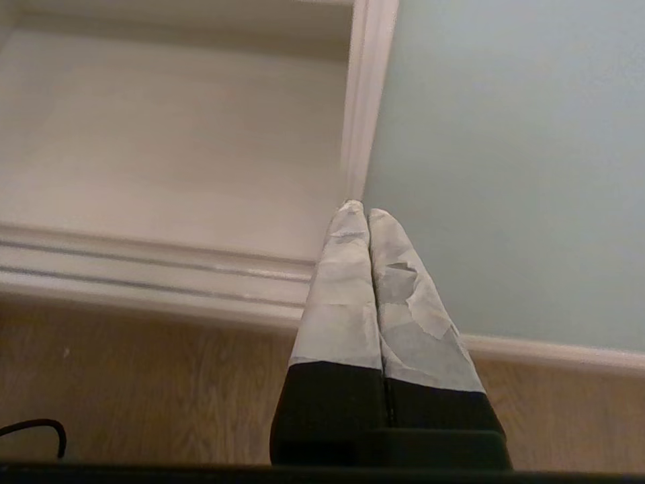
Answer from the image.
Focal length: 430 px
1. 50 cm: is the point at (302, 162) farther than that from the camera?
Yes.
2. depth check: the point at (219, 275) vs the point at (332, 86), which is farther
Reply in plain English.
Farther: the point at (332, 86)
3. depth from camera for the point at (301, 168)
Reply in plain English.
It's about 76 cm away.
4. Which one is closer up, the point at (110, 83) or the point at (433, 177)? Reply in plain English.
The point at (433, 177) is in front.
5. Distance of the point at (138, 103) from camera < 200 cm?
Yes.
